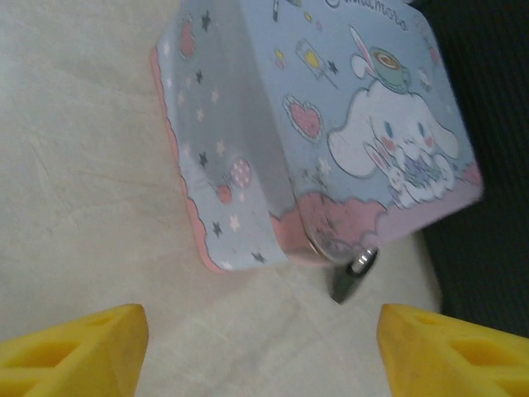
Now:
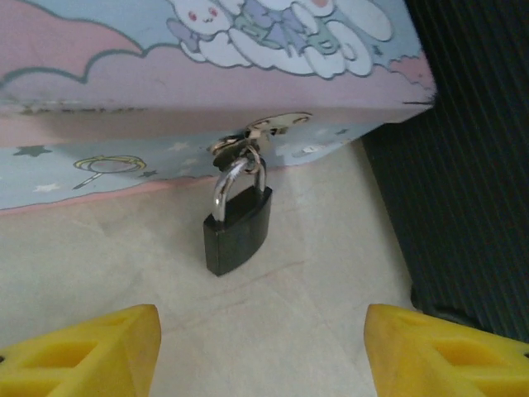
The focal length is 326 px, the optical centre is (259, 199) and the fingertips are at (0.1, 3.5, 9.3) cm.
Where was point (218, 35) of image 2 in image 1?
[402, 188]
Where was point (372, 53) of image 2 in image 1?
[453, 170]
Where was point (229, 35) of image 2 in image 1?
[405, 186]
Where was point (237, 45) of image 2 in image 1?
[408, 191]
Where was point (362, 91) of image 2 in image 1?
[452, 200]
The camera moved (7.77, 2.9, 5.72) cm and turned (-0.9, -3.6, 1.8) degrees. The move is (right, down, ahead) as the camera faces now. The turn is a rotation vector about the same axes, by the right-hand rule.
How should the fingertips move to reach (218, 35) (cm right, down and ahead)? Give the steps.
In image 1: (402, 188)
Lens distortion: small
Without the rotation = (402, 188) rotated by (0.9, 3.6, -1.8) degrees = (427, 178)
Shift in x = 427 − 218 = 209 px
Pixels from centre = 427 − 259 = 168 px
Depth = (focal length × move right − pixels from centre × move ahead) / shift = (326 × 7.77 − 168 × 5.72) / 209 = (2533.02 − 960.96) / 209 = 1572.06 / 209 = 7.5 cm
Right of the camera = (x − centre x) × depth / focal length = (218 − 259) × 7.5 / 326 = -0.9 cm
Down from the camera = (y − centre y) × depth / focal length = (35 − 199) × 7.5 / 326 = -3.8 cm
From the fingertips = (right, down, depth) − fingertips = (-0.9, -3.8, 7.5) − (0.1, 3.5, 9.3) = (-1.0, -7.3, -1.8) cm
Between the fingers? no
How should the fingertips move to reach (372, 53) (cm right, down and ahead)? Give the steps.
In image 1: (453, 170)
Lens distortion: small
Without the rotation = (453, 170) rotated by (0.9, 3.6, -1.8) degrees = (481, 157)
Shift in x = 481 − 372 = 109 px
Pixels from centre = 481 − 259 = 222 px
Depth = (focal length × move right − pixels from centre × move ahead) / shift = (326 × 7.77 − 222 × 5.72) / 109 = (2533.02 − 1269.84) / 109 = 1263.18 / 109 = 11.6 cm
Right of the camera = (x − centre x) × depth / focal length = (372 − 259) × 11.6 / 326 = 4.0 cm
Down from the camera = (y − centre y) × depth / focal length = (53 − 199) × 11.6 / 326 = -5.2 cm
From the fingertips = (right, down, depth) − fingertips = (4.0, -5.2, 11.6) − (0.1, 3.5, 9.3) = (3.9, -8.7, 2.3) cm
Between the fingers? no
